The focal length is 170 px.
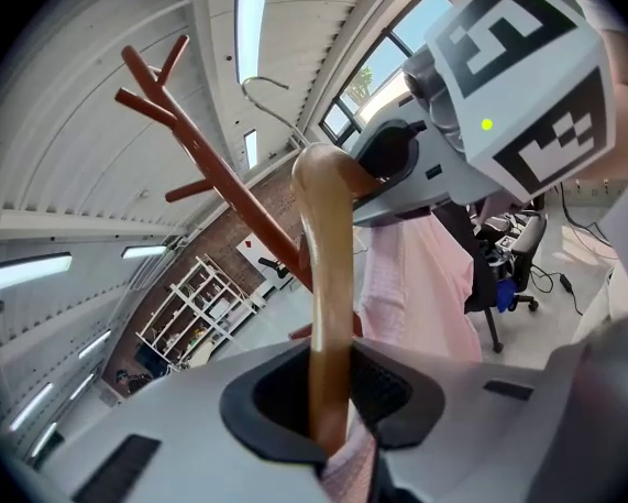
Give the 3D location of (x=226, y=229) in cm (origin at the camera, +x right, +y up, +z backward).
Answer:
(-230.1, 58.9, -414.0)

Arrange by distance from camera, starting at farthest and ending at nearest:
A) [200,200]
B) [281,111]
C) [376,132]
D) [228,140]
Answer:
[200,200]
[281,111]
[228,140]
[376,132]

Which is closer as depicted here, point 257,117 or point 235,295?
point 257,117

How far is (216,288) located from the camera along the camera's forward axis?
12.175ft

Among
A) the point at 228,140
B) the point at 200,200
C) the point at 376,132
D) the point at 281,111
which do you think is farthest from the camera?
the point at 200,200

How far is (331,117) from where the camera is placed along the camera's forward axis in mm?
3491

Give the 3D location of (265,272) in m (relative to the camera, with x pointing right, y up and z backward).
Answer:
(-1.167, -0.496, -3.936)

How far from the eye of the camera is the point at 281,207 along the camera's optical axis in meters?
4.65

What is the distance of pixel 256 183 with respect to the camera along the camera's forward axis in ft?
14.70

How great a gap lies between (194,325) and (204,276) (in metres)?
1.30

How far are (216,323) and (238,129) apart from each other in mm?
4134

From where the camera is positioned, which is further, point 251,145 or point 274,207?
point 274,207

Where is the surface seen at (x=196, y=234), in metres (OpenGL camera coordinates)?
(-2.972, 0.443, -3.798)

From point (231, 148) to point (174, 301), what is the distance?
12.201ft

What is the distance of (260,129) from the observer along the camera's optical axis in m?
2.78

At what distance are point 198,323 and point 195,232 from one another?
2.25m

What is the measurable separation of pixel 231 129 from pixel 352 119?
2454mm

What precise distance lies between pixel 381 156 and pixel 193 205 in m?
4.16

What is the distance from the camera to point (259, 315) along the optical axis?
3.67 meters

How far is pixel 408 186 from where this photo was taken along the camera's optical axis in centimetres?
10.2

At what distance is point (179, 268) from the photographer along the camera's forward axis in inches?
144.81

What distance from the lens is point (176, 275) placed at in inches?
142.90

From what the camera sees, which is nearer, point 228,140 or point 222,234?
point 228,140
